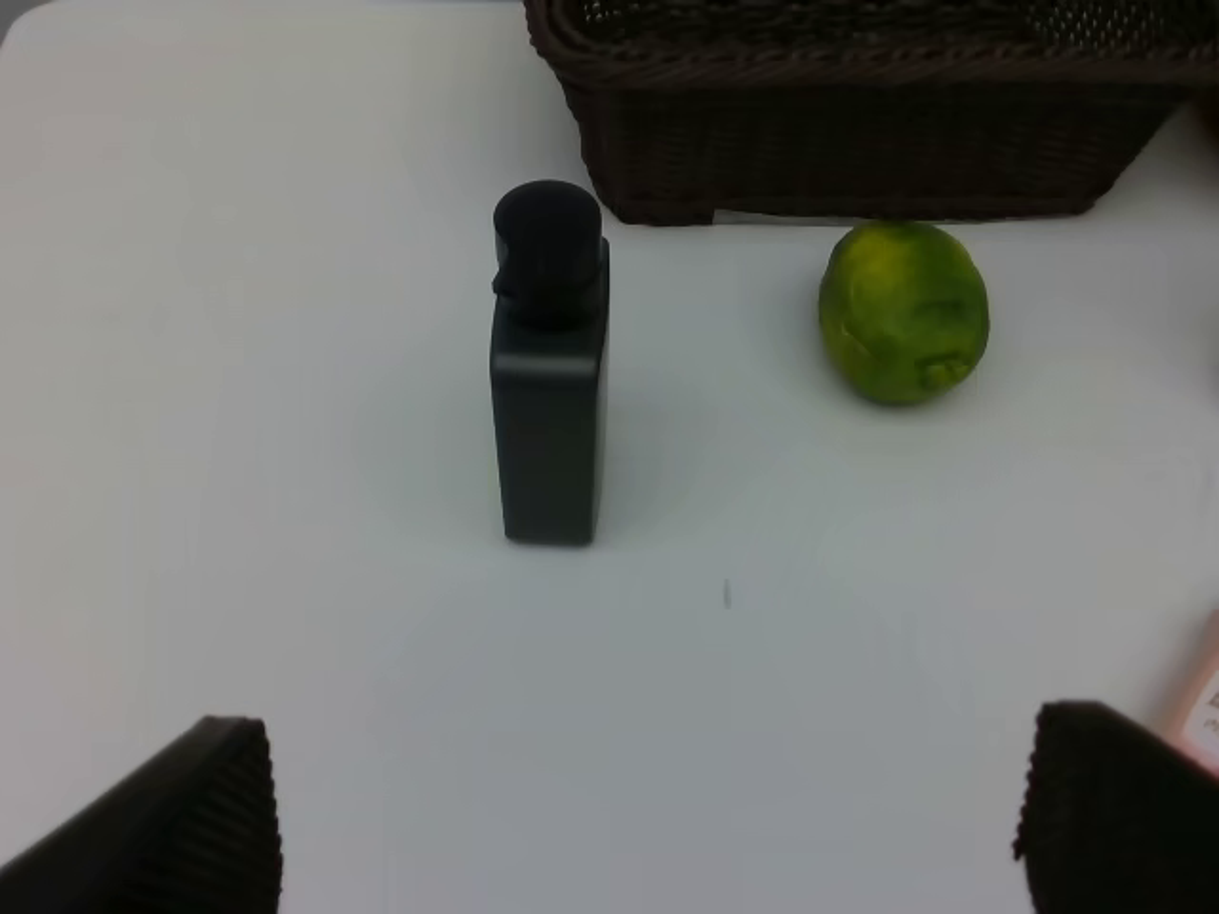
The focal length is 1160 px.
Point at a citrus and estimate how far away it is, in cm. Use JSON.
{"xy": [903, 311], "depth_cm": 44.5}
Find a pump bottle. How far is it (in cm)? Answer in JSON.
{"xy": [547, 381], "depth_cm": 34.8}
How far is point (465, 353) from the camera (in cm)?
49.2
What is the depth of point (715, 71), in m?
0.45
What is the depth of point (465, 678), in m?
0.40
